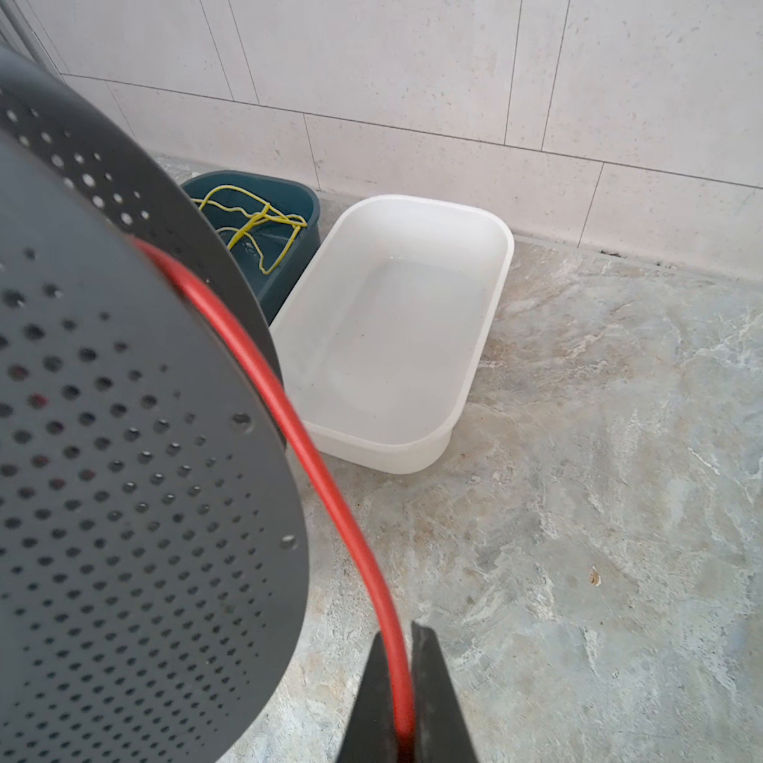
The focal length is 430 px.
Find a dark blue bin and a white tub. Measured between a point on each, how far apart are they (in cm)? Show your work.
Dark blue bin: pixel (287, 194), depth ≈ 43.2 cm
White tub: pixel (381, 324), depth ≈ 41.2 cm
Gap in the image plane ≈ 15.9 cm
Depth gap = 43.2 - 41.2 = 2.0 cm
Straight-line distance = √(gap in the image plane² + depth gap²) = √(15.9² + 2.0²) = 16.0 cm
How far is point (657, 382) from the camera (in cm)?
36.5
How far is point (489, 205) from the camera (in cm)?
48.7
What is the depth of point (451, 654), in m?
0.278
